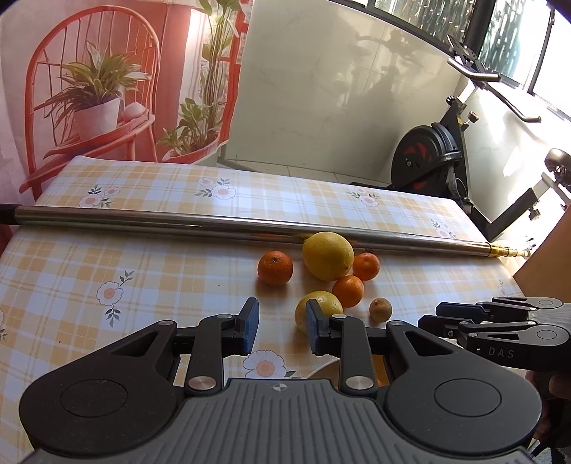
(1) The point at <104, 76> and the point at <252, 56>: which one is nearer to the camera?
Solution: point at <104, 76>
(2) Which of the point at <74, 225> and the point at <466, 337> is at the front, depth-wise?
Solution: point at <466, 337>
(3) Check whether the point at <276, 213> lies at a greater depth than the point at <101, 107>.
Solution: No.
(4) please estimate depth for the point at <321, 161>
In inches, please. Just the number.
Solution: 59.2
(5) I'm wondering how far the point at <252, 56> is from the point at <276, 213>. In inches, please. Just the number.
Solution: 41.4
